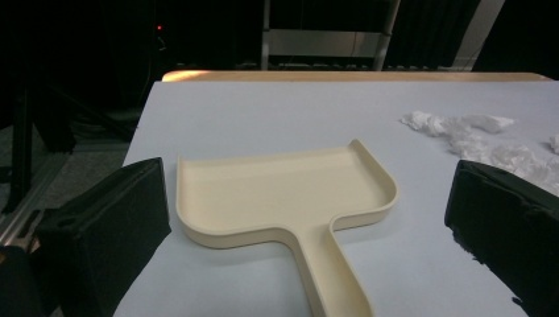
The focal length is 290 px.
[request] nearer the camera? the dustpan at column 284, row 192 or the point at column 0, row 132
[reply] The dustpan at column 284, row 192.
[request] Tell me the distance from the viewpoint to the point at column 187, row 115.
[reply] 34.1 cm.
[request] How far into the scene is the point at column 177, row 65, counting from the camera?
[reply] 190.4 cm.
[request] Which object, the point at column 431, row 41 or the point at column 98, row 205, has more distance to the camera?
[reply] The point at column 431, row 41.
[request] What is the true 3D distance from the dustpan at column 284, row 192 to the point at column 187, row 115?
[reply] 16.9 cm.
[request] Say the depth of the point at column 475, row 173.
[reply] 7.4 cm.
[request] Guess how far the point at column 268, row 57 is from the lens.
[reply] 178.2 cm.
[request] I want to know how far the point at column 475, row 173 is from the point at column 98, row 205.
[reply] 9.3 cm.
